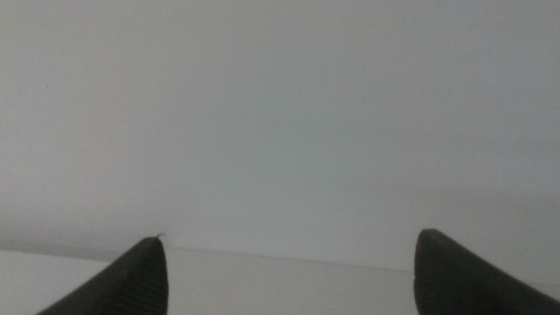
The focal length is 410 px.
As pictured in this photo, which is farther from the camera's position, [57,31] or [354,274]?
[354,274]

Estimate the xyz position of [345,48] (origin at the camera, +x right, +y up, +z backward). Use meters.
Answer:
(0.094, 0.158, -0.590)

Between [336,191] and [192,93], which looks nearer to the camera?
[192,93]

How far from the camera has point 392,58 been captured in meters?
0.590

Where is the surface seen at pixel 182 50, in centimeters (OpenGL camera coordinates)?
(-14.6, 15.9, -61.2)

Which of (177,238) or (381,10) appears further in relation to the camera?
(177,238)

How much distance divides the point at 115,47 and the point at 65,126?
0.169 metres

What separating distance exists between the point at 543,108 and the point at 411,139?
0.627ft

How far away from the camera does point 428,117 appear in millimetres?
624

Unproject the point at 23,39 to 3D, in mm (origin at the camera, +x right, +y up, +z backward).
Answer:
(-391, 181, -626)

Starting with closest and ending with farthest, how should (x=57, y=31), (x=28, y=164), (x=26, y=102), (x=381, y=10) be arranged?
(x=381, y=10), (x=57, y=31), (x=26, y=102), (x=28, y=164)

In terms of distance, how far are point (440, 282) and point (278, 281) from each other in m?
0.604

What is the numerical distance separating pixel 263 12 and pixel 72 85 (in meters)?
0.326

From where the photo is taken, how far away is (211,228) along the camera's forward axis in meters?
0.737

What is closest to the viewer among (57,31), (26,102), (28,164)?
(57,31)

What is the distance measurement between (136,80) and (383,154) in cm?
40.6

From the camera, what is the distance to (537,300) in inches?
3.05

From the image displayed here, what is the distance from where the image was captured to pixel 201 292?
64.3 cm

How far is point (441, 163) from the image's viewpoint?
65.5 cm

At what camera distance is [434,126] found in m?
0.630

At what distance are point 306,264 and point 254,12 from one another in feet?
1.411

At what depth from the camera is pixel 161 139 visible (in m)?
0.675

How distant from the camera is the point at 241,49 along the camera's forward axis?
60.3 cm
